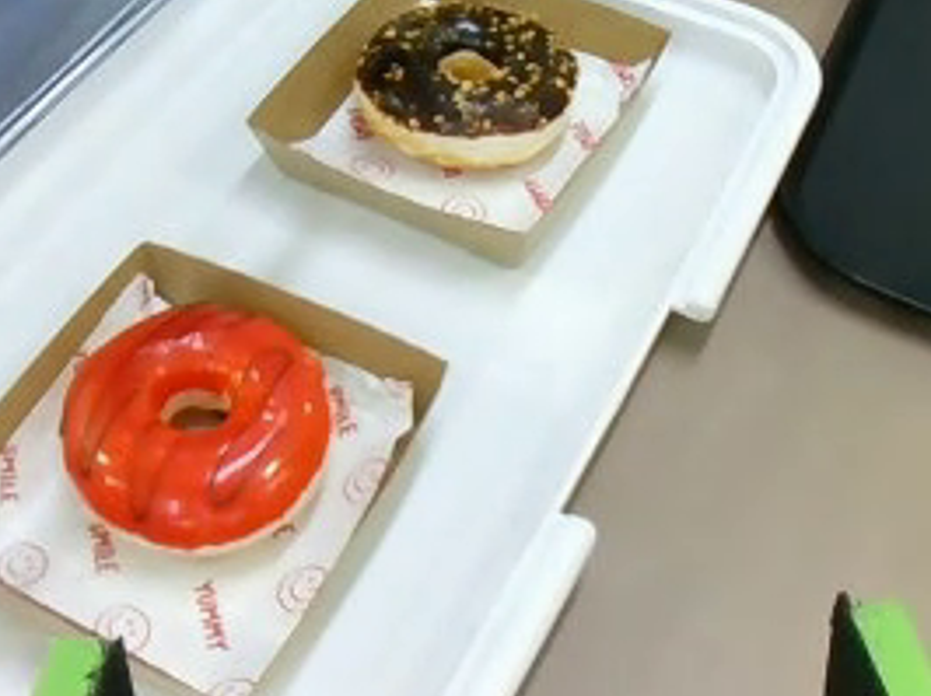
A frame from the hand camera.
Query: Taking max over x of the image's centre point and the donut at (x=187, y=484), which would be picked, the object or the centre?
A) the object B) the centre
Result: B) the centre
Query: If each half of the frame held a separate inventory, which half's inventory, right or left, would be missing the donut?
A) left B) right
Result: B) right
